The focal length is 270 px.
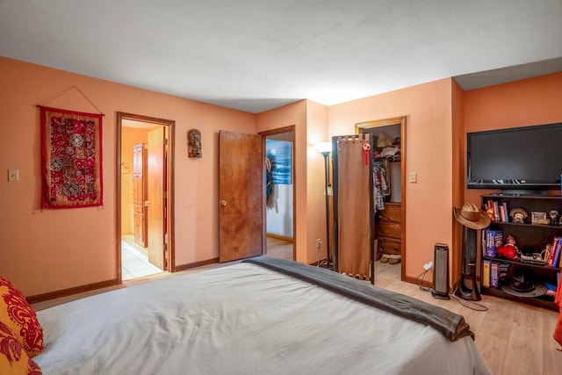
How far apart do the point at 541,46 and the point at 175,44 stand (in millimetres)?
3084

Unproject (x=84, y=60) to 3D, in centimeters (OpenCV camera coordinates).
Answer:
(-186, -120, 254)

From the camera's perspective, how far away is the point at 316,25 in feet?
6.56

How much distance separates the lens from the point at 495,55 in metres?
2.43

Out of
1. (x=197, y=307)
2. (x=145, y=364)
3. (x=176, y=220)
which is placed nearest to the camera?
(x=145, y=364)

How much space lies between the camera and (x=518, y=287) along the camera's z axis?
274 centimetres

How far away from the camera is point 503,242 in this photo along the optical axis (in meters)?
2.97

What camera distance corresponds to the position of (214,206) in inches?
161

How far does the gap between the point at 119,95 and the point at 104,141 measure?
0.59 meters

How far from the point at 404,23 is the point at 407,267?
8.69 ft

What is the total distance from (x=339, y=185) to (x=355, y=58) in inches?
58.2

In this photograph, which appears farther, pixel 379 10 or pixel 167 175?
pixel 167 175

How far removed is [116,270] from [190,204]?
119cm

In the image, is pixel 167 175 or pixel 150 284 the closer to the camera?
pixel 150 284

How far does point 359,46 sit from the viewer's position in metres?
2.31

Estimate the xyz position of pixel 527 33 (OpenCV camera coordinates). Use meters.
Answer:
(1.90, -1.18, 2.07)

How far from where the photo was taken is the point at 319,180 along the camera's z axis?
156 inches

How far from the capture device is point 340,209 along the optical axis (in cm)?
339

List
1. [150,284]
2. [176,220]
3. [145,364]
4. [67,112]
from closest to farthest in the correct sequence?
[145,364]
[150,284]
[67,112]
[176,220]

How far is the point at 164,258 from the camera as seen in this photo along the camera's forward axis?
147 inches

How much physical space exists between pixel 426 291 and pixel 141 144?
195 inches

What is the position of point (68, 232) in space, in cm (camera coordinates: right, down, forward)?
(-227, 48, 287)

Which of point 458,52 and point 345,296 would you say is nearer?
point 345,296
